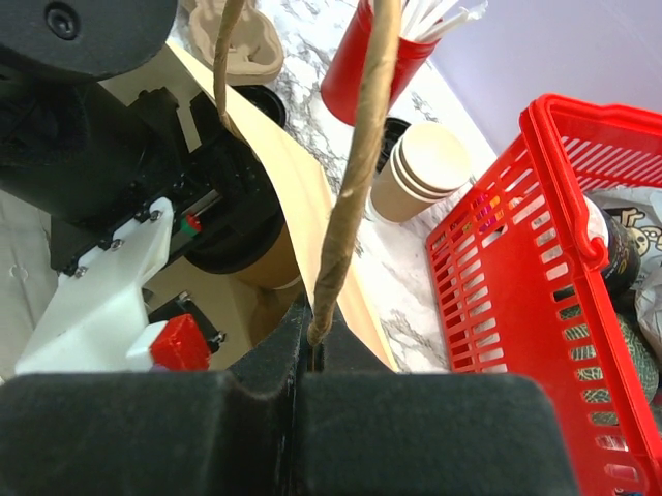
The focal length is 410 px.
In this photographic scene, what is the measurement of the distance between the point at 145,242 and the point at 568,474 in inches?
6.07

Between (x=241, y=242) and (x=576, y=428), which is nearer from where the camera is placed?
(x=241, y=242)

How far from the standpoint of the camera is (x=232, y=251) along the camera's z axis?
0.907 ft

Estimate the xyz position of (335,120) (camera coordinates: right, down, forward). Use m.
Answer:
(0.003, -0.184, 0.576)

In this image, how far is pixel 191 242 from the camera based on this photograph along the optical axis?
0.571 feet

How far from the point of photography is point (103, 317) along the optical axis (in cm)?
12.9

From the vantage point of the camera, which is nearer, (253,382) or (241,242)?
(253,382)

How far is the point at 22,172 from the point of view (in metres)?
0.144

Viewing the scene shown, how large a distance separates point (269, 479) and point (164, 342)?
0.234 ft

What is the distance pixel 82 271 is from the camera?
0.161m

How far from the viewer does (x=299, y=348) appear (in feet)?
0.313

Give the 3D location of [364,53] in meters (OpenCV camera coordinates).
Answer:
(0.037, -0.237, 0.485)

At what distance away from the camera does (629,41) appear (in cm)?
49.5

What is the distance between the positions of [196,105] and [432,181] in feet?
0.924

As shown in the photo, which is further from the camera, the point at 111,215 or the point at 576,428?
the point at 576,428

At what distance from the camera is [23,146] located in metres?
0.137

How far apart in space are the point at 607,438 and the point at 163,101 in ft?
1.173

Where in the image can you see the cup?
(271, 264)
